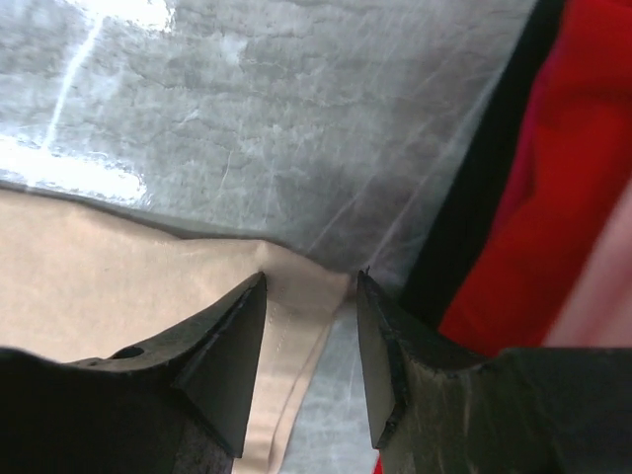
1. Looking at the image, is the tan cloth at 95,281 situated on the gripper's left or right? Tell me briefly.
Aligning the TCP with the tan cloth at 95,281 requires a shift to the left.
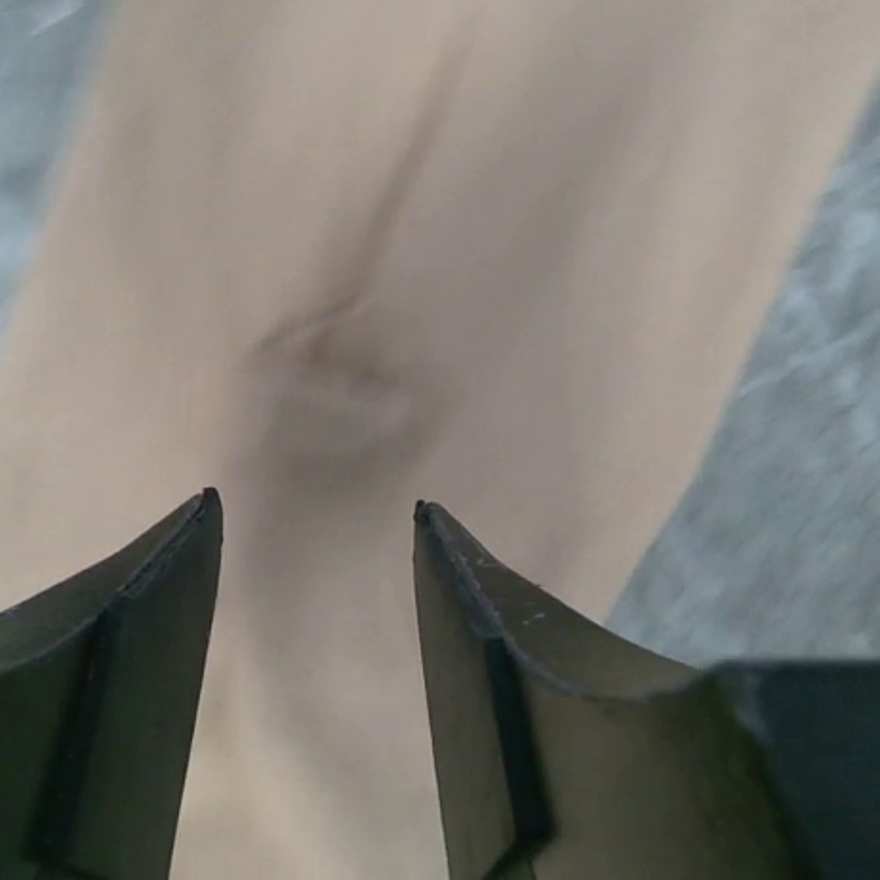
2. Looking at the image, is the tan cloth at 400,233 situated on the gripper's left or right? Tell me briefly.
Aligning the TCP with the tan cloth at 400,233 requires a shift to the right.
